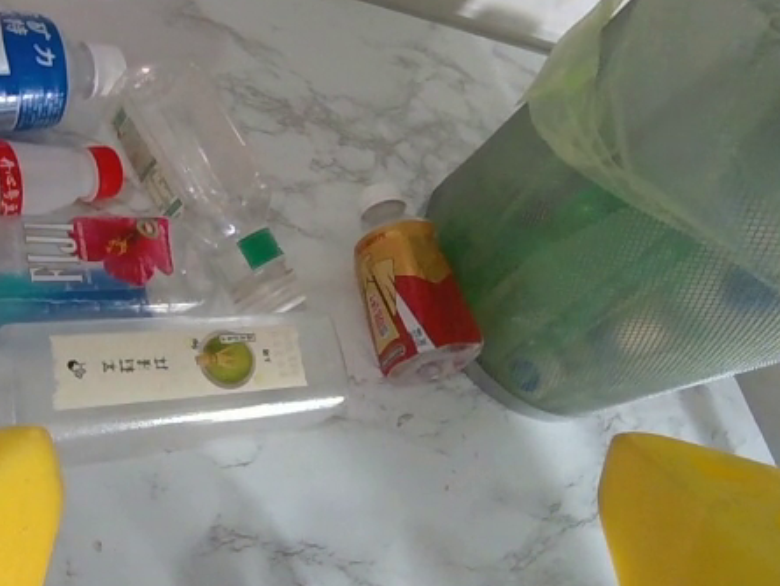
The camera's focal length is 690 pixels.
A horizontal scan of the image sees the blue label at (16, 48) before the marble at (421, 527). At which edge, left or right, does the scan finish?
right
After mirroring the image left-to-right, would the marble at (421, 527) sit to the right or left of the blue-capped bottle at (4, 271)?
left
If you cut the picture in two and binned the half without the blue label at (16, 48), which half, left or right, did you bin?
right
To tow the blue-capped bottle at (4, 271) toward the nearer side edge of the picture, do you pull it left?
yes
